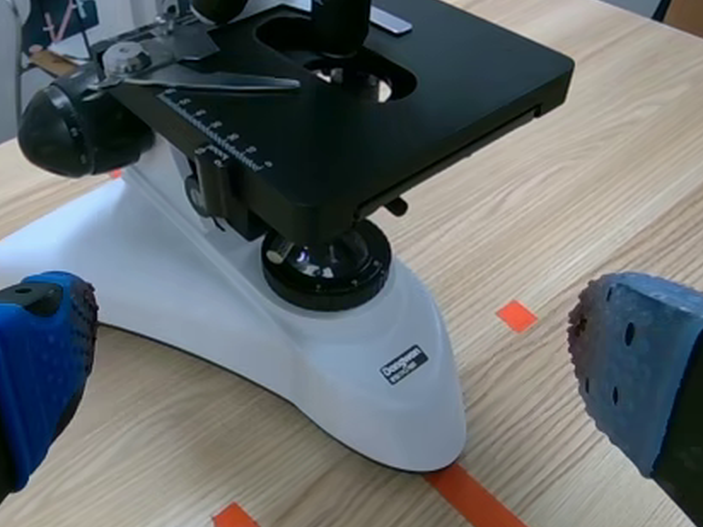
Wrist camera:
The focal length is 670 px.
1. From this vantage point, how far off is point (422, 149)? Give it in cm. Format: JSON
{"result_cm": 22.9}
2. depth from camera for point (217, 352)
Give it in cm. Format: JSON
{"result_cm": 35.6}
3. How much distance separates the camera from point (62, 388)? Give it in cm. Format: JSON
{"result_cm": 10.4}
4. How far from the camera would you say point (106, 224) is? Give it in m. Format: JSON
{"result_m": 0.376}
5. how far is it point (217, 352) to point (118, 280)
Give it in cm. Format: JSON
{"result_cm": 6.8}
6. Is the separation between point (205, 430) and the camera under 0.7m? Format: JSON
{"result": true}
